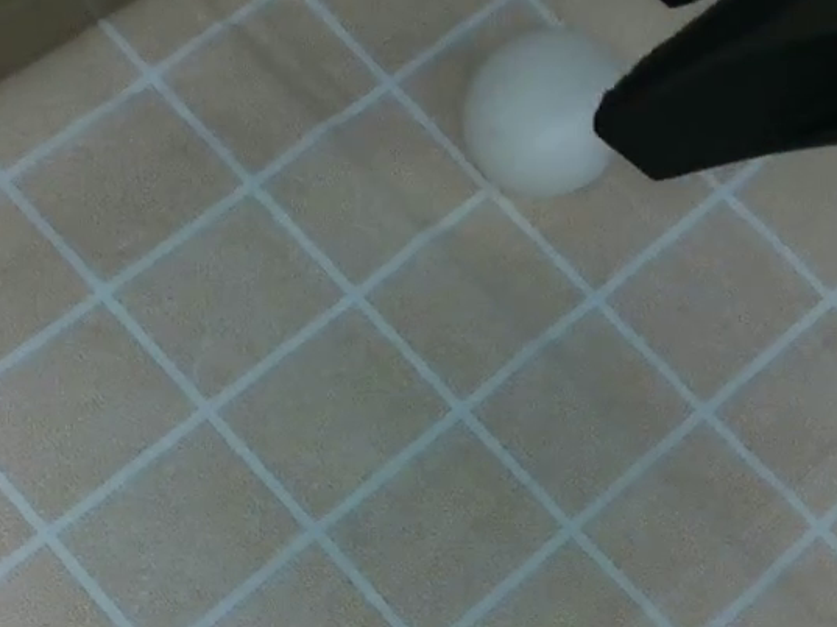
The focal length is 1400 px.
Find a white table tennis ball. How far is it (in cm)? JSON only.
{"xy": [544, 80], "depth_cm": 33.5}
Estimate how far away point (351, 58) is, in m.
0.37
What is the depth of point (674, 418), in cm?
35.0
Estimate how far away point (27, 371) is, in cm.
33.6
